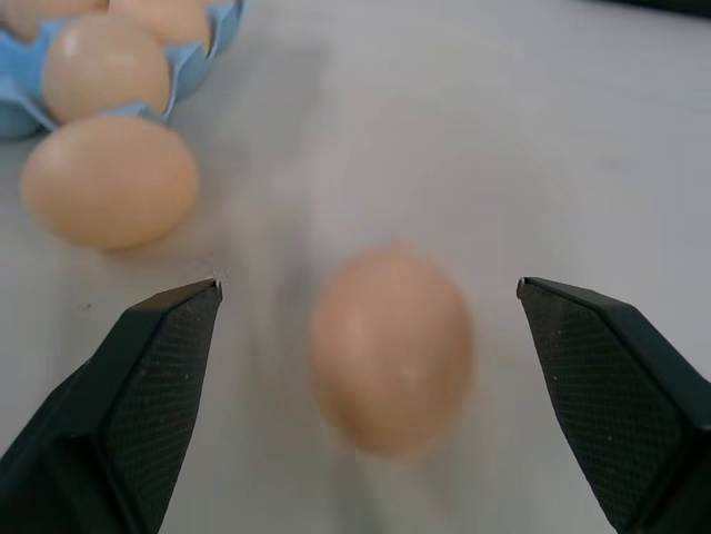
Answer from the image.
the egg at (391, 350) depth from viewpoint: 10 cm
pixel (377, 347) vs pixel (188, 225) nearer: pixel (377, 347)
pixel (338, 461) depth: 11 cm
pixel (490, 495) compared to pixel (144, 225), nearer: pixel (490, 495)
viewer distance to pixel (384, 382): 10 cm
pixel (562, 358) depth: 8 cm
